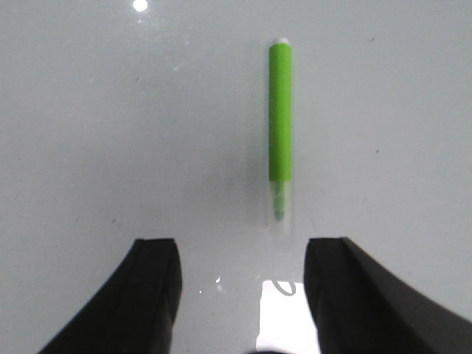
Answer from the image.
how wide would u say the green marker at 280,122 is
~17mm
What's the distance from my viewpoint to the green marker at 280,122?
~258mm
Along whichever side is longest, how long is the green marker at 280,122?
~131mm
